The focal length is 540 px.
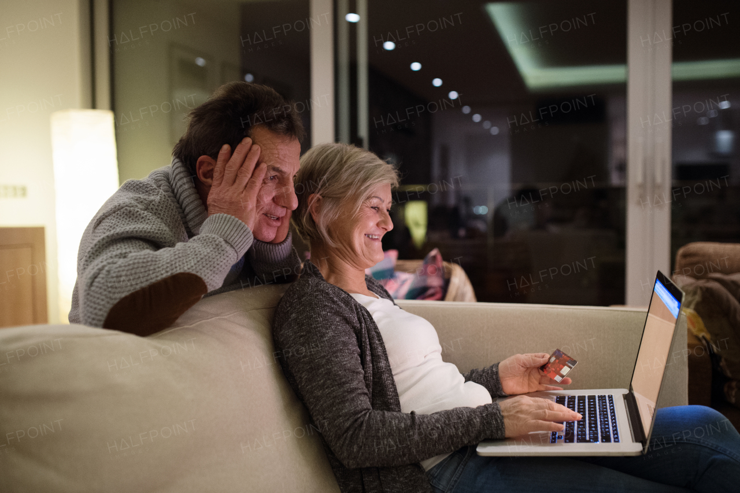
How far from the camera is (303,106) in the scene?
3398 millimetres

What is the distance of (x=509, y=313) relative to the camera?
155cm

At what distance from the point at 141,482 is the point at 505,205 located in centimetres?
286

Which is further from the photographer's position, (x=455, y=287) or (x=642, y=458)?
(x=455, y=287)

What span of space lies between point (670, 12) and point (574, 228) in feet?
4.13

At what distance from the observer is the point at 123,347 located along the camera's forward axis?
779mm

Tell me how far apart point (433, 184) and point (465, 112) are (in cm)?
48

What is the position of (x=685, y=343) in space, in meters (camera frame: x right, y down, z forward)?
(0.84, 0.26, 1.44)

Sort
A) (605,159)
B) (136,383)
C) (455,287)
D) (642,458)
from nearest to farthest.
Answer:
(136,383) < (642,458) < (455,287) < (605,159)

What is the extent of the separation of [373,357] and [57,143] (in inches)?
93.7

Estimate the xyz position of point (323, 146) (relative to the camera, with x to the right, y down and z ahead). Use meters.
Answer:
(-0.12, -0.25, 1.35)

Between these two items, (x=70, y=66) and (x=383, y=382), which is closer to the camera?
(x=383, y=382)

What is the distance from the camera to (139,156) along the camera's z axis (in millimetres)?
3658

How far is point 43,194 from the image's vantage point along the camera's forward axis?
3266mm

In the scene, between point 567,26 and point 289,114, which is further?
point 567,26

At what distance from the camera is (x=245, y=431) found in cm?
88

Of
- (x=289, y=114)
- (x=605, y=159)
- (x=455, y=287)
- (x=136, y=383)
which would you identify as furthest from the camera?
(x=605, y=159)

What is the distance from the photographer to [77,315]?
1106 millimetres

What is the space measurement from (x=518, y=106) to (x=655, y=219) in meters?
1.00

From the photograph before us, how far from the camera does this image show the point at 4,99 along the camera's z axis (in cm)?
312

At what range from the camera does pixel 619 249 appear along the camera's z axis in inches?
122

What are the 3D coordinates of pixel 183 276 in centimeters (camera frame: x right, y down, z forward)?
(-31, 5, 89)

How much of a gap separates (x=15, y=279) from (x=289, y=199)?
2347mm
